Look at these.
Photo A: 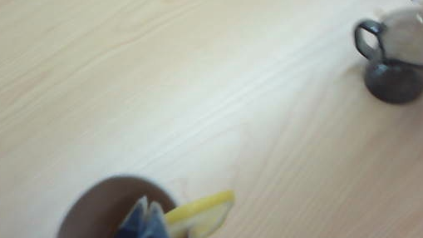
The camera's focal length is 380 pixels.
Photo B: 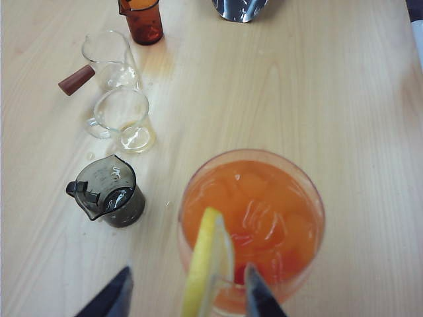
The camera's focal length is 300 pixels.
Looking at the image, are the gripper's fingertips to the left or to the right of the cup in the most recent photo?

right

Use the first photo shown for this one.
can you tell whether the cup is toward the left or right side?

right

